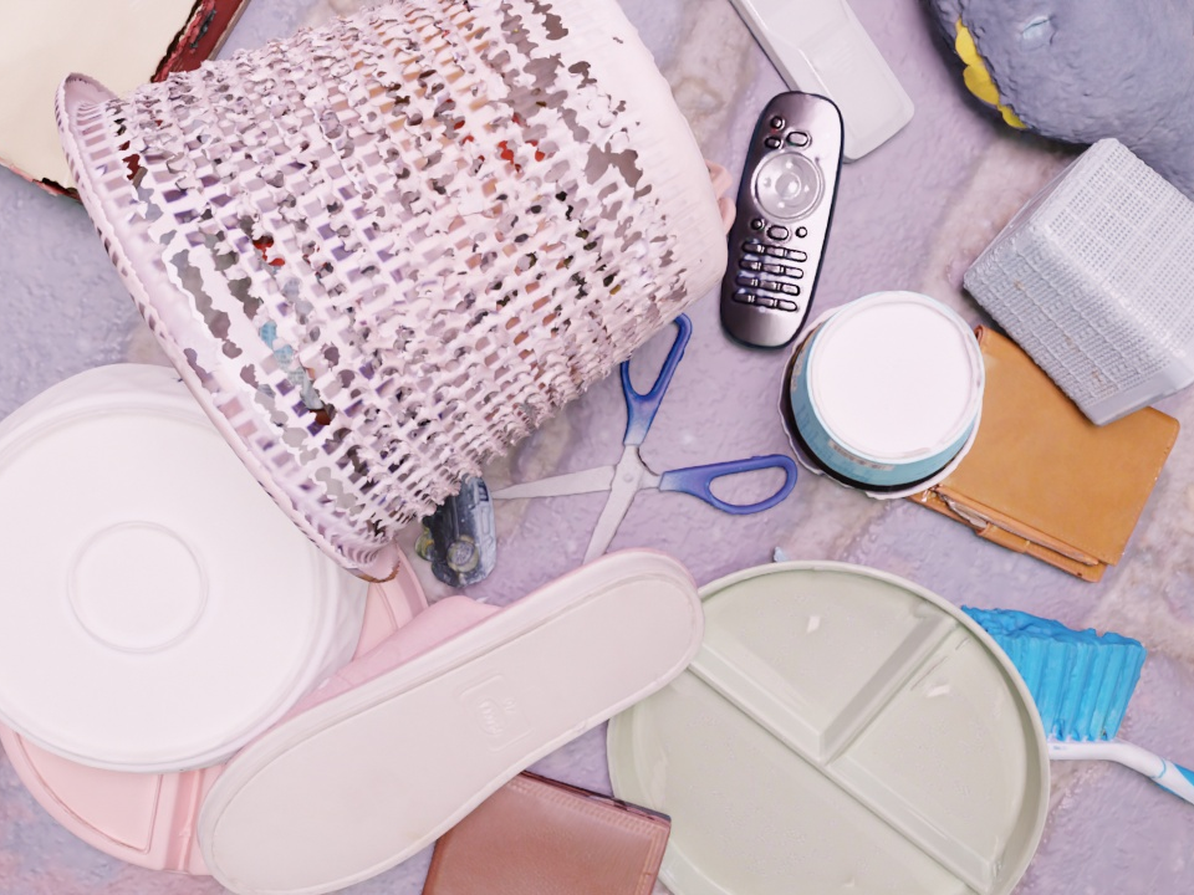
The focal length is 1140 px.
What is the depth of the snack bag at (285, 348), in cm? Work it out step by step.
Edges: (254, 239), (317, 424)
Physical span parallel to the image plane ≈ 10.0 cm
Span in the image = √((317 − 254)² + (424 − 239)²) = 195 px
Depth = focal length × physical span / span in the image = 1140 × 10.0 / 195 = 58.5 cm
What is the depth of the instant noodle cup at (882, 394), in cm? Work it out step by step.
Edges: (882, 291), (882, 498)
Physical span parallel to the image plane ≈ 10.2 cm
Span in the image = 498 − 291 = 207 px
Depth = focal length × physical span / span in the image = 1140 × 10.2 / 207 = 56.2 cm
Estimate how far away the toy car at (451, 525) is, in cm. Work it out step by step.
Edges: (463, 478), (462, 588)
Physical span parallel to the image plane ≈ 5.8 cm
Span in the image = √((463 − 462)² + (588 − 478)²) = 110 px
Depth = focal length × physical span / span in the image = 1140 × 5.8 / 110 = 60.1 cm
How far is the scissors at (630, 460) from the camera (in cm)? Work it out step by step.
Edges: (491, 495), (692, 327)
Physical span parallel to the image plane ≈ 14.3 cm
Span in the image = √((692 − 491)² + (495 − 327)²) = 262 px
Depth = focal length × physical span / span in the image = 1140 × 14.3 / 262 = 62.2 cm
